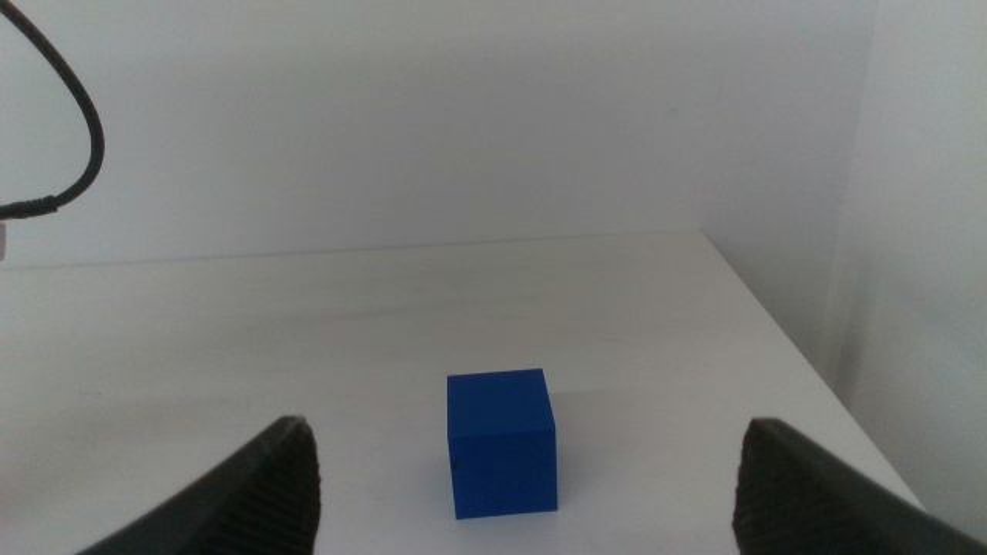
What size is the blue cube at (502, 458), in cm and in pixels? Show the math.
Physical span ≈ 6.8 cm
Edges: (496, 372), (507, 513)
Apparent span = √((507 - 496)² + (513 - 372)²) = 141 px
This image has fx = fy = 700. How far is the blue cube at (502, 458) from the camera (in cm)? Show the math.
Distance = focal length × physical span / apparent span = 700 × 6.8 / 141 = 33.8 cm
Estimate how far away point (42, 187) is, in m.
0.637
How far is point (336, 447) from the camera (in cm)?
39.1
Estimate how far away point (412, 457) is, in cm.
38.0
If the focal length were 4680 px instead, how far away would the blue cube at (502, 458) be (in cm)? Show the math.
Distance = focal length × physical span / apparent span = 4680 × 6.8 / 141 = 225.7 cm
